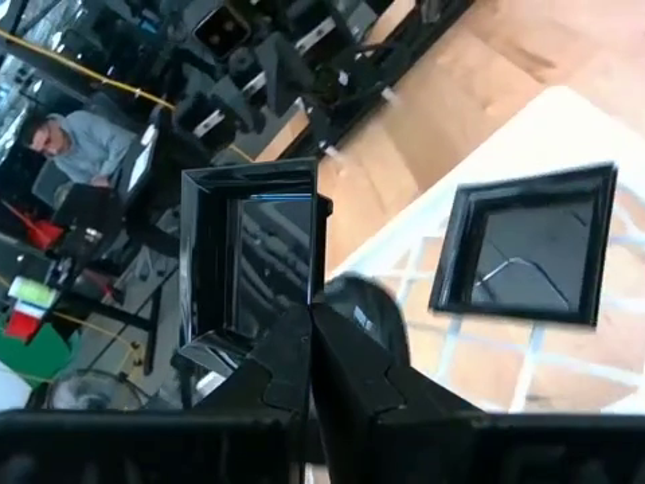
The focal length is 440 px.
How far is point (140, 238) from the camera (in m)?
2.821
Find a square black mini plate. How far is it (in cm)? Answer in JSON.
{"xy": [526, 239], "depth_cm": 17.2}
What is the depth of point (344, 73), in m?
0.591
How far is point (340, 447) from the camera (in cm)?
8.0
